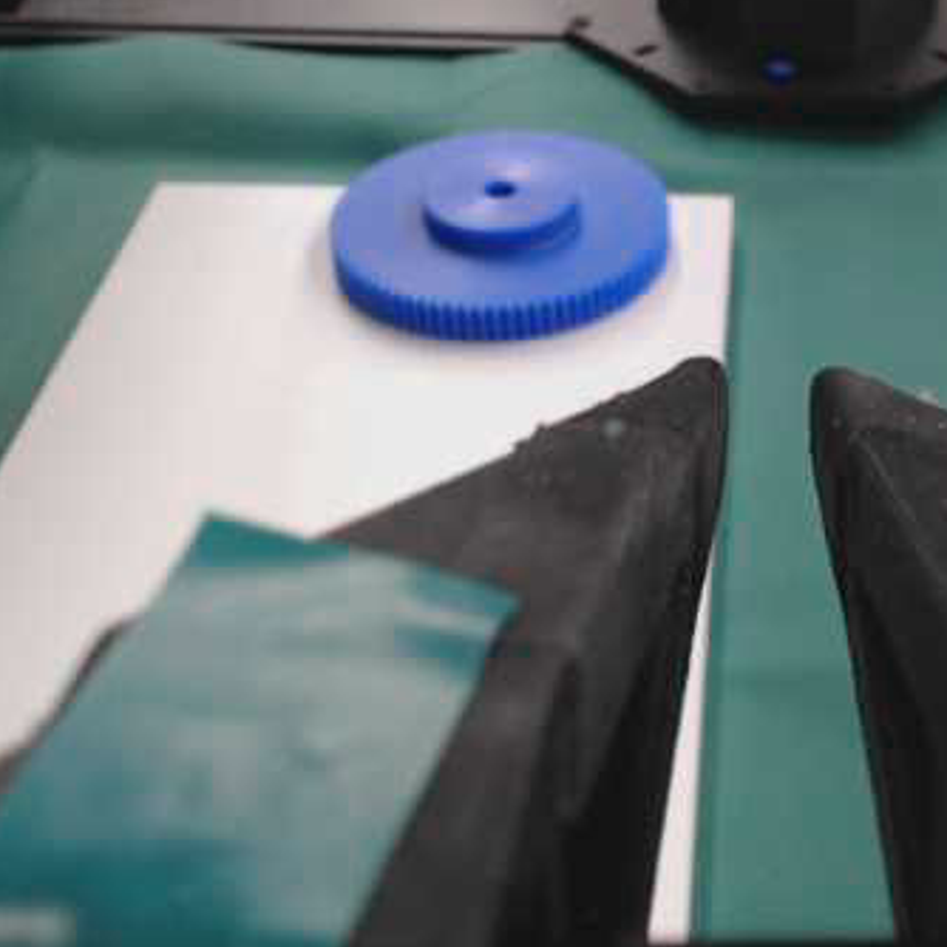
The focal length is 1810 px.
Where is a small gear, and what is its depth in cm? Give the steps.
Position in the image: (489, 233)
Edges: (333, 236), (667, 236)
Size in the image = 667 - 333 = 334 px
True size ≈ 11.6 cm
Distance from the camera = focal length * true size / size in the image = 1810 * 11.6 / 334 = 62.9 cm
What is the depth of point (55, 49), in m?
0.774
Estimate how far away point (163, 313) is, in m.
0.614
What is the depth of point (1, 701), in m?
0.462
